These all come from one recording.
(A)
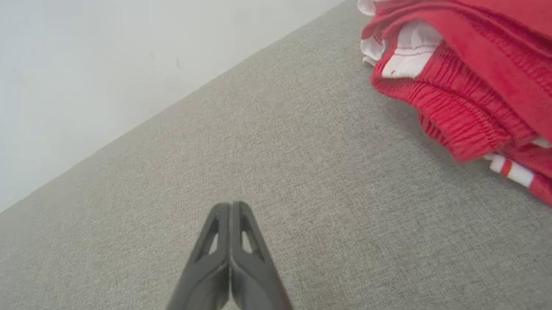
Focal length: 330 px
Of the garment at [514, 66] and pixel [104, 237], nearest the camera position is the garment at [514, 66].
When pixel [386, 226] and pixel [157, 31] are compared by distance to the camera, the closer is pixel [386, 226].
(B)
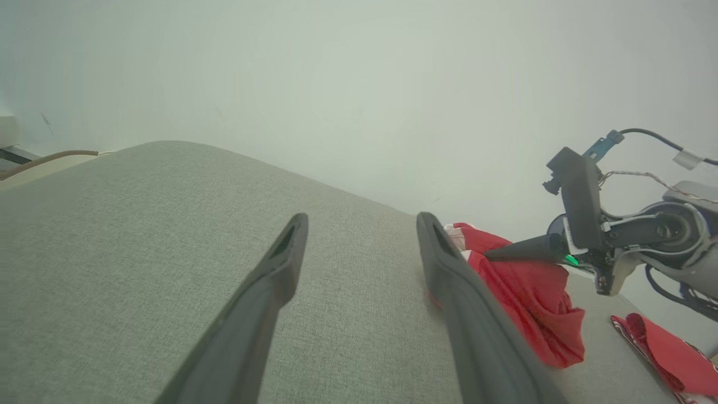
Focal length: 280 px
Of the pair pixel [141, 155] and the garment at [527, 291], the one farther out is pixel [141, 155].
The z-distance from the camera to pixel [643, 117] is 62 centimetres.
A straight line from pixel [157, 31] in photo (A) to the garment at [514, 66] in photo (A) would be 56 centimetres long.
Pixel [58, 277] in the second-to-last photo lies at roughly 27 centimetres from the camera.
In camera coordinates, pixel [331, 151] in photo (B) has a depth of 68 centimetres.
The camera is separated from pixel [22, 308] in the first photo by 26 centimetres.
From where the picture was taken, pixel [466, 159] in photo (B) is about 68 centimetres away.
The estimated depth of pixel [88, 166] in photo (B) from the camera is 34 centimetres.
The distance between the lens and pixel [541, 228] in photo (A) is 15 centimetres.
